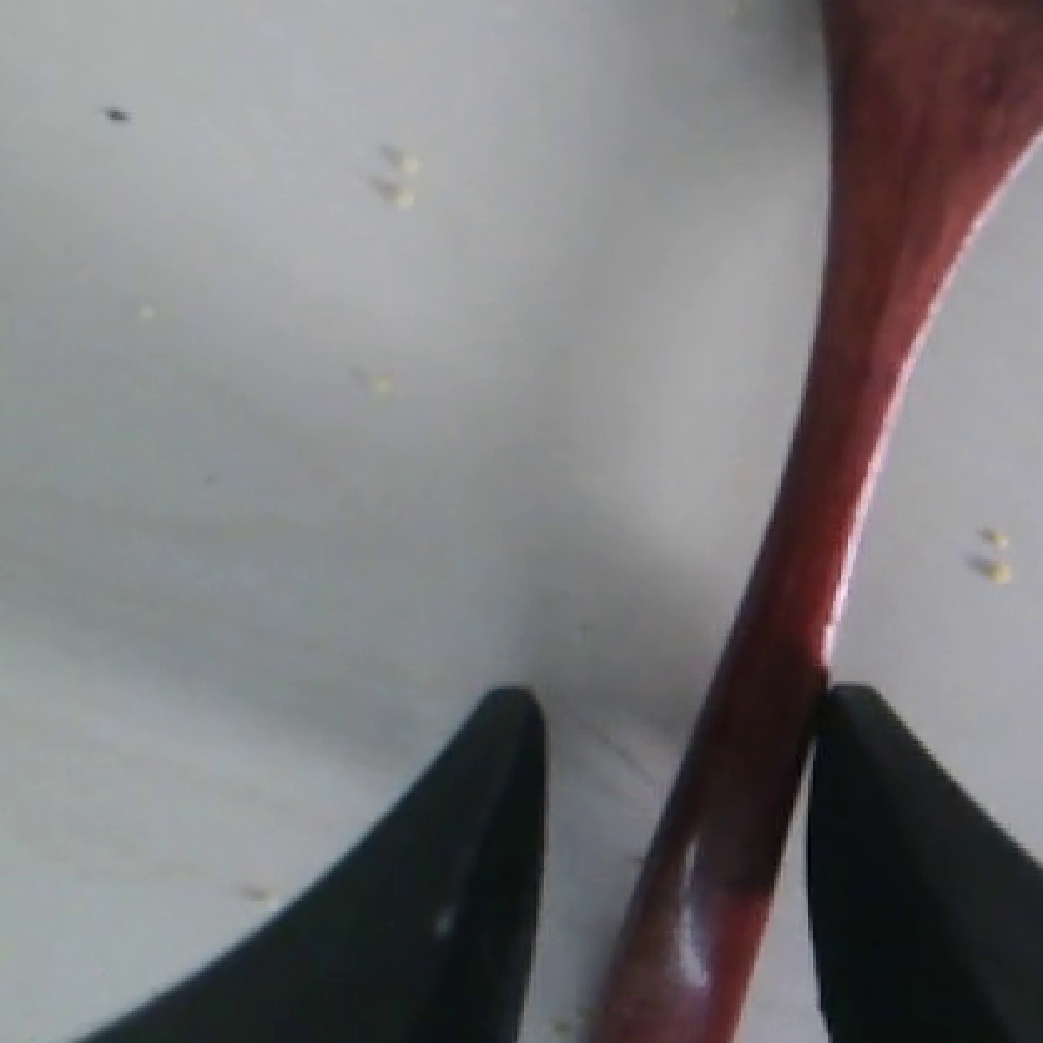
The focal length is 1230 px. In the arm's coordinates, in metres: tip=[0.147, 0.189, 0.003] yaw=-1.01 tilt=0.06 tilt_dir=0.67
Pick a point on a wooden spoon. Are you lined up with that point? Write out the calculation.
Wooden spoon: at (974, 13)
Going straight down, the gripper lands at: (683, 772)
Gap right in the picture ≈ 0.023 m
Gap up in the picture ≈ 0.072 m
Picture right, in the arm's axes = (cos(yaw), sin(yaw)) = (cos(-1.01), sin(-1.01)) = (0.532, -0.847)
Picture up, in the arm's axes = (-sin(yaw), cos(yaw)) = (0.847, 0.532)
Move = gap right × picture right + gap up × picture up = 0.023 × (0.532, -0.847) + 0.072 × (0.847, 0.532) = (0.073, 0.019) m
Target = tip + move = (0.147, 0.189) + (0.073, 0.019) = (0.220, 0.208) m
Length of the move = √(0.073² + 0.019²) = 0.075 m
Lined up (within 0.02 m)? 0.075 ≥ 0.02, so no
